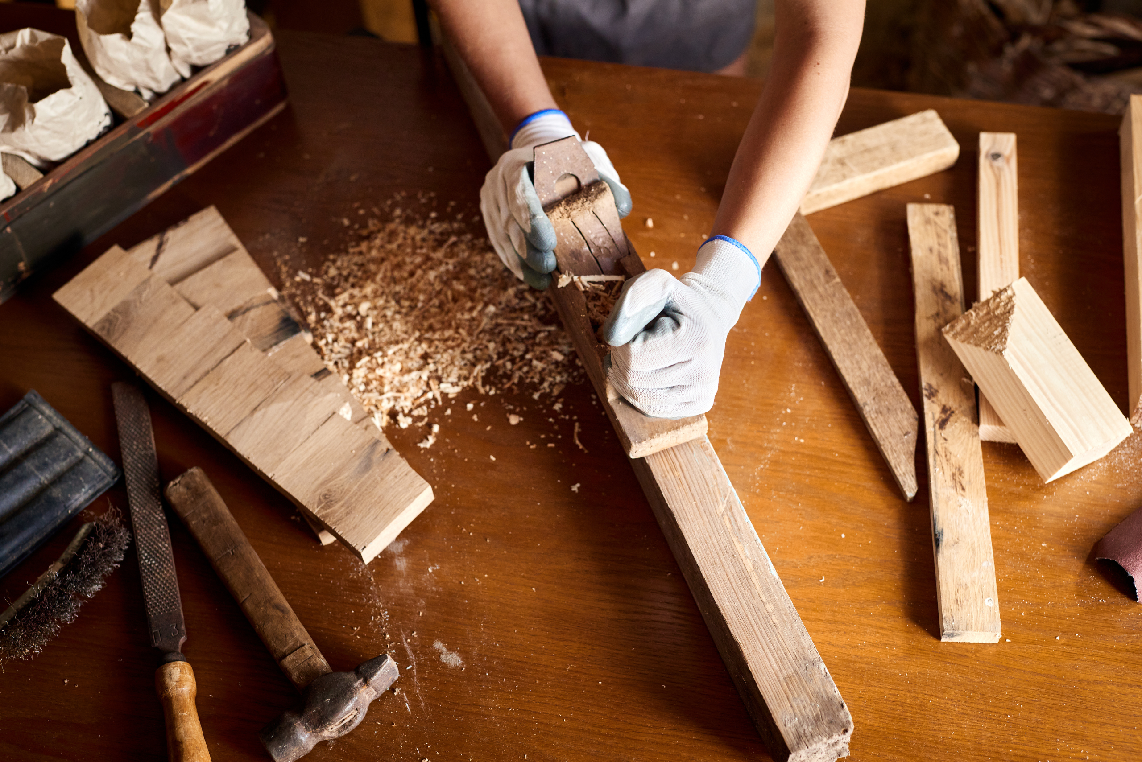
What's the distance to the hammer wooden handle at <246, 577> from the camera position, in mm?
Approx. 681 millimeters
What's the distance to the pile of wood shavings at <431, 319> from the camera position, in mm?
Approx. 803 millimeters
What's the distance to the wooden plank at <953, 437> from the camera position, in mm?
Approx. 725 millimeters
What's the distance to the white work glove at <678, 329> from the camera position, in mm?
Approx. 656 millimeters
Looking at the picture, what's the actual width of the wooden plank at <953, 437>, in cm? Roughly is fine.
Approx. 4 centimeters
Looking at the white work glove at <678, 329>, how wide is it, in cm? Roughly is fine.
Approx. 9 centimeters
